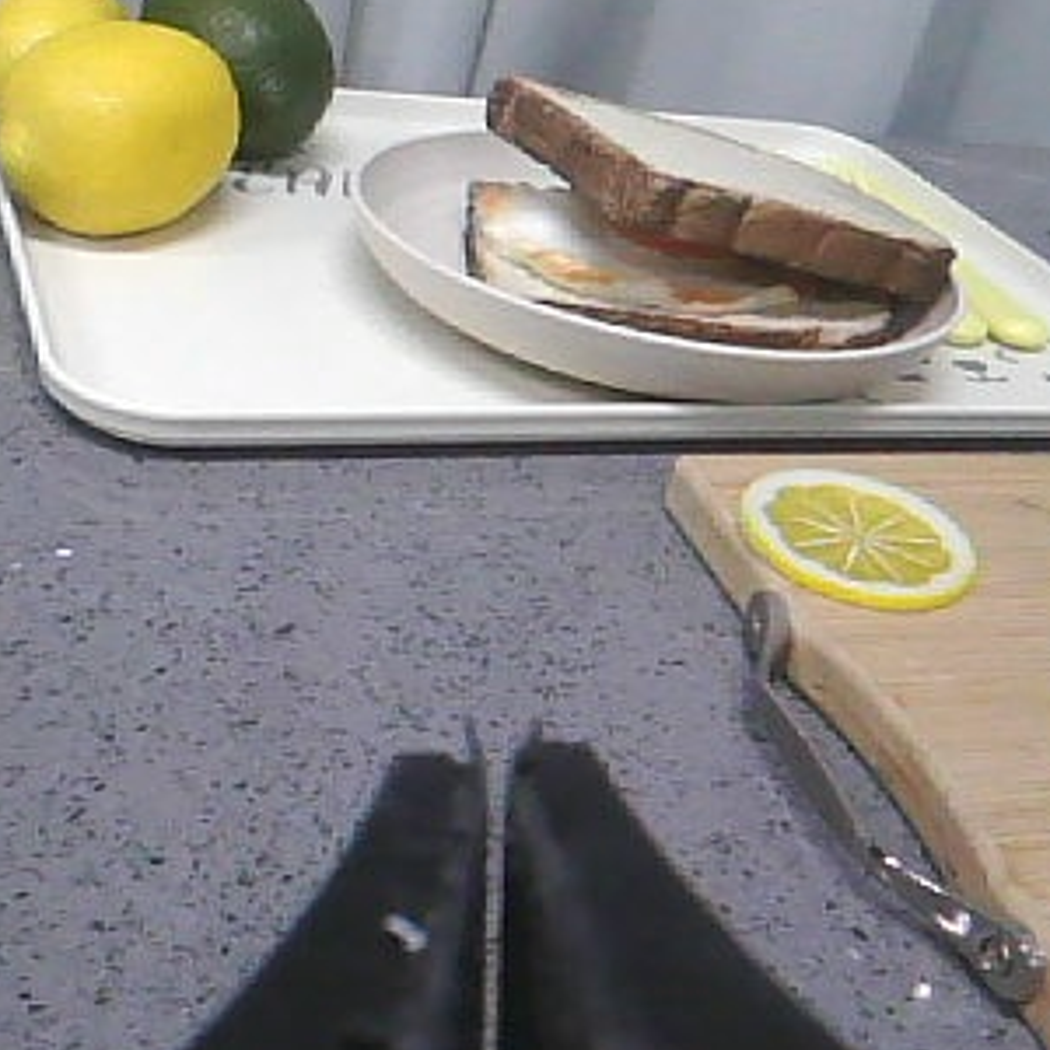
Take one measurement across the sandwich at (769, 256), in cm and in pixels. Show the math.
Physical size: about 13.5 cm
Endpoints: (521, 186), (932, 303)
Apparent size = sqrt((932 - 521)^2 + (303 - 186)^2) = 427 px
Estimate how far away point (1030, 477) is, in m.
0.472
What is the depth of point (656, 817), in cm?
33.7
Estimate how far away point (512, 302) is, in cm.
47.2
